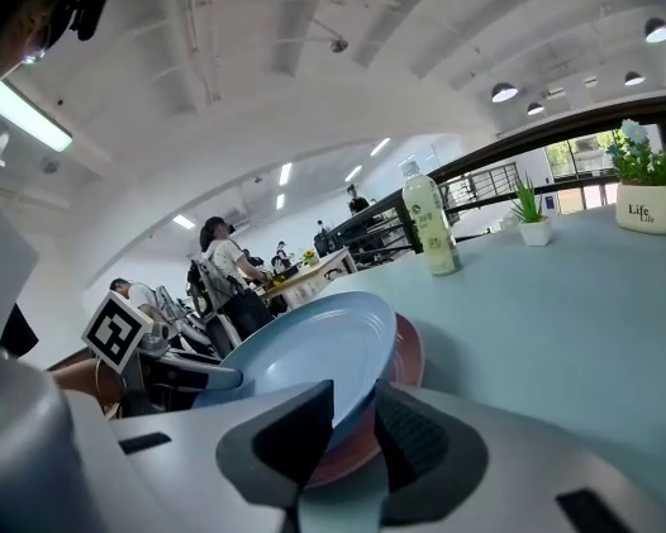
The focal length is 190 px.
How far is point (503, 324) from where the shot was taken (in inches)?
5.98

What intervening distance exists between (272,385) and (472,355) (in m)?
0.210

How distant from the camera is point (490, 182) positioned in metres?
4.137

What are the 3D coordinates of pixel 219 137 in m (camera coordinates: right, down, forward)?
(-1.477, -1.674, 2.111)

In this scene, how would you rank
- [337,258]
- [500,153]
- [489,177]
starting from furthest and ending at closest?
[489,177] > [337,258] > [500,153]

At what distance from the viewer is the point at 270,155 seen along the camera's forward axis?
2.348 metres

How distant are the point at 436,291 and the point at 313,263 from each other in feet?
5.613

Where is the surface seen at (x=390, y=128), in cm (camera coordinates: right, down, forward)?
(95.0, -248.3, 296.8)

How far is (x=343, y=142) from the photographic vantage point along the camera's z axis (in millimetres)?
2690

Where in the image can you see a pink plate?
(405,347)

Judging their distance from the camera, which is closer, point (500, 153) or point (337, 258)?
point (500, 153)

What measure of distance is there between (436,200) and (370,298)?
9.16 inches

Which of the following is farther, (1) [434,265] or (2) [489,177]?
(2) [489,177]

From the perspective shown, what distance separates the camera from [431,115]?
128.65 inches

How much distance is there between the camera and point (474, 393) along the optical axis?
110 millimetres

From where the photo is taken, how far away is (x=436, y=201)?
0.981 ft

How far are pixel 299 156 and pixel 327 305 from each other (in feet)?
9.373

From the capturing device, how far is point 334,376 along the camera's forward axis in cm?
15.1
